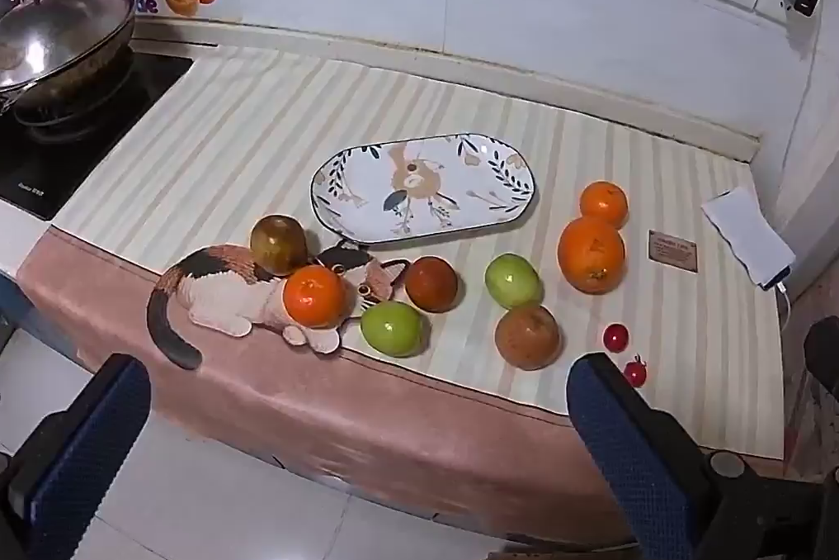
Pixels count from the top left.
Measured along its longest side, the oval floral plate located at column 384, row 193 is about 27.8 cm.
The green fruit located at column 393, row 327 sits 47.5 cm from the camera.
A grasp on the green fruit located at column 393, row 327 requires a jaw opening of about 6.0 cm.
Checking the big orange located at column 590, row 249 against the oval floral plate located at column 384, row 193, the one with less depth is the big orange.
